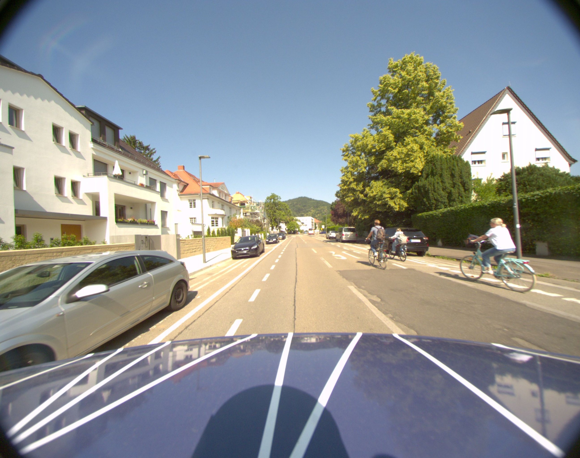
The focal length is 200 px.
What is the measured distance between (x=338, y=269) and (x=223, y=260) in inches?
310

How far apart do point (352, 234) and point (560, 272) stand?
1779 cm

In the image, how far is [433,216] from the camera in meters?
15.2

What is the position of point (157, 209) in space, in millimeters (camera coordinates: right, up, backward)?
(-11570, 1905, -17654)

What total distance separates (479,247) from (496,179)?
18317 millimetres

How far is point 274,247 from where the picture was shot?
74.7 feet

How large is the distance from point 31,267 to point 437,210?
20.6 m

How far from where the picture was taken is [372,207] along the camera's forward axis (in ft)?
68.2

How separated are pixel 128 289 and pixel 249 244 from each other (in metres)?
10.3

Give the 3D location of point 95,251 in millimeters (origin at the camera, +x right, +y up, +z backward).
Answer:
(-7329, -775, -7626)

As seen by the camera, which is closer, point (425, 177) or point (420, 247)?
point (420, 247)

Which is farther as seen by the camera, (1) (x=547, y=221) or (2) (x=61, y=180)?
(2) (x=61, y=180)

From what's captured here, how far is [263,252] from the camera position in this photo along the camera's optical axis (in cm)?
1605

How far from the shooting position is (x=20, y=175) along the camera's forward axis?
33.3 feet

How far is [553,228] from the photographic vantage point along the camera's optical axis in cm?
817

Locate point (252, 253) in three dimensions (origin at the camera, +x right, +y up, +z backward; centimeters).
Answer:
(-242, -138, -1293)

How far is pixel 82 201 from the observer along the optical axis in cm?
1284

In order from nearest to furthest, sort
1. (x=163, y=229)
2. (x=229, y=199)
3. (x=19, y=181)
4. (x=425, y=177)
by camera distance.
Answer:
(x=19, y=181)
(x=425, y=177)
(x=163, y=229)
(x=229, y=199)

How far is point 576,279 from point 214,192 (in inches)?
1659

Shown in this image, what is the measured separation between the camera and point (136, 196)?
606 inches

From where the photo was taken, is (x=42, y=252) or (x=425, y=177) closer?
(x=42, y=252)

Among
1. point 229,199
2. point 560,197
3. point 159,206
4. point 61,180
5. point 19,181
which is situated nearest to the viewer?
point 560,197

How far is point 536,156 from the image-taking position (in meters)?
20.7
